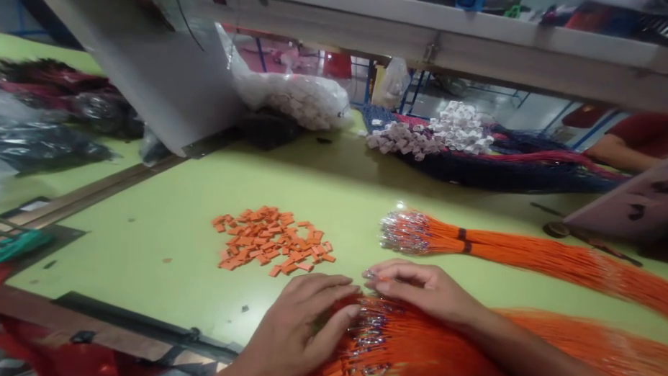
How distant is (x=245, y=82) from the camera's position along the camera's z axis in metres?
0.621

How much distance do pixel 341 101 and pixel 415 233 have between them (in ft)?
1.826

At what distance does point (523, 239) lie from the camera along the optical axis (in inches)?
13.88

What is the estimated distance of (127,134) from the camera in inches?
26.61

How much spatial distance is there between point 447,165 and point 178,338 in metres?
0.629

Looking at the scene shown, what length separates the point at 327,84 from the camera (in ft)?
2.222

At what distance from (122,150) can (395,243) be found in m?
0.652

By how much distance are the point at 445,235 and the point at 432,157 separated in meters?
0.313

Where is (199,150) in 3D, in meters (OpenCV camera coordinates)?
(-0.305, -0.109, 0.631)

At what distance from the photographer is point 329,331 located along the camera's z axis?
0.665 ft

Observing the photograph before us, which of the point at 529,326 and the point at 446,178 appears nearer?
the point at 529,326

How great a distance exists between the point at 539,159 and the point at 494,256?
1.663ft

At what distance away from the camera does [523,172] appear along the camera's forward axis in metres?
0.557

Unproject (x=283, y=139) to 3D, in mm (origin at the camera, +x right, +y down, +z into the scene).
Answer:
(-124, -164, 677)

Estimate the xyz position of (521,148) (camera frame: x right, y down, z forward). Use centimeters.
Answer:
(62.8, -17.8, 69.5)

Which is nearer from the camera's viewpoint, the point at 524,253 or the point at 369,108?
the point at 524,253

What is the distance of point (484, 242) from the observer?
1.143ft

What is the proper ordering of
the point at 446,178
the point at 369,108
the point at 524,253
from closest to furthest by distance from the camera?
the point at 524,253 → the point at 446,178 → the point at 369,108

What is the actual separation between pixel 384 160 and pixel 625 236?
0.611 m

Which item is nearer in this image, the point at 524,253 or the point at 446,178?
the point at 524,253

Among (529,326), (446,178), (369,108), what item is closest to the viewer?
(529,326)

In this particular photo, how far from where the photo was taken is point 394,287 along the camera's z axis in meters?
0.227

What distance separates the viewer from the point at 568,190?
0.531m
